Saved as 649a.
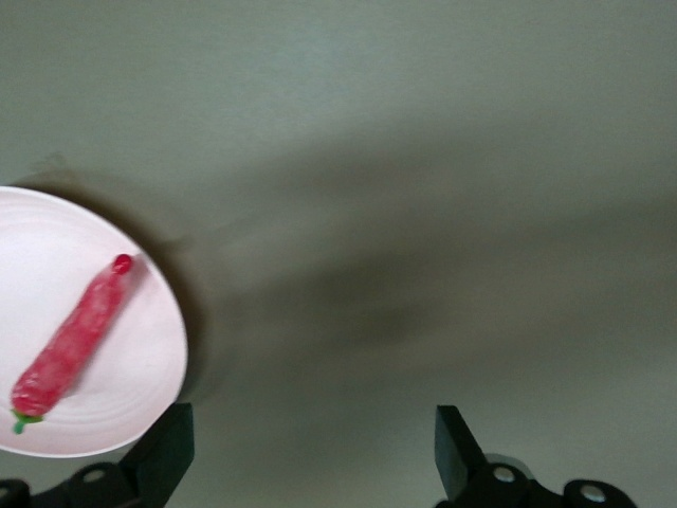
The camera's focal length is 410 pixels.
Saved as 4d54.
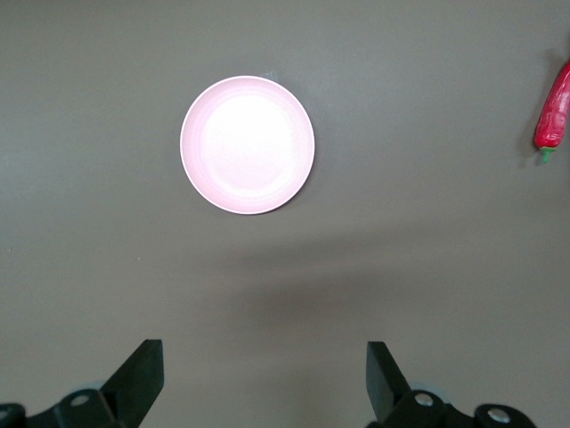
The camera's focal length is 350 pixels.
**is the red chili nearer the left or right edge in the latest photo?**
right

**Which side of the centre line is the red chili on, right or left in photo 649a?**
left

